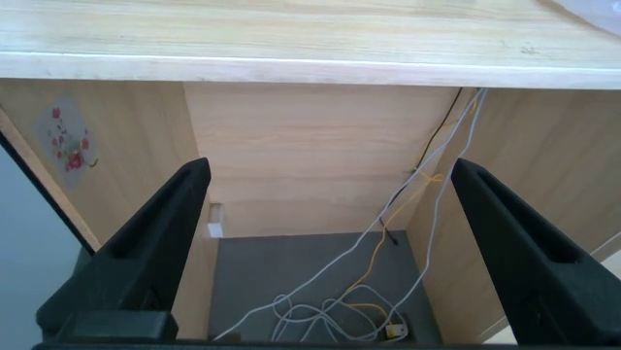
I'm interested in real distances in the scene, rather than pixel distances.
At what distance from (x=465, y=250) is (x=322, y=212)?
457 millimetres

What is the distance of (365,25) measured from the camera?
10.37 inches

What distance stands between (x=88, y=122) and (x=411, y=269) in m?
1.06

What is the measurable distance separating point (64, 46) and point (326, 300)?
38.67 inches

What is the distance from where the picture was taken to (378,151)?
0.91 metres

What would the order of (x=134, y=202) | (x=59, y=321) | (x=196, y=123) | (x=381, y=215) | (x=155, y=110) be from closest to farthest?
(x=59, y=321)
(x=134, y=202)
(x=155, y=110)
(x=196, y=123)
(x=381, y=215)

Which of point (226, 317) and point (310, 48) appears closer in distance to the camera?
point (310, 48)

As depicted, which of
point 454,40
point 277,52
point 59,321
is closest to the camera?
point 59,321

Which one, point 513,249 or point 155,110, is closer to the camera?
point 513,249

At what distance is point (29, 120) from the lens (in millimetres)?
276

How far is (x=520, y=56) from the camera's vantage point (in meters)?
0.25

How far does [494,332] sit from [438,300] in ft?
0.81

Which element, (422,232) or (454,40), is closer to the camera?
(454,40)

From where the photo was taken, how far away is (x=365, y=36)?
0.25m

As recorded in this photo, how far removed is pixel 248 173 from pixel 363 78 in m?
0.71

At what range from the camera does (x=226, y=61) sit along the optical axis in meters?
0.23

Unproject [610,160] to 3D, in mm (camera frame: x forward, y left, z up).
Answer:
(508, -492, 44)

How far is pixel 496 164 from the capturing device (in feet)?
2.45

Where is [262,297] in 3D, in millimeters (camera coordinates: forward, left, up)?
(1041, 150, -362)

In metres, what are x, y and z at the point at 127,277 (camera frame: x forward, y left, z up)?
(0.076, 0.043, -0.022)

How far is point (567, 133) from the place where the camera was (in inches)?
22.64

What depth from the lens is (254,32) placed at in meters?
0.25

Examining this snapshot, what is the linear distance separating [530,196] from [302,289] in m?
0.71
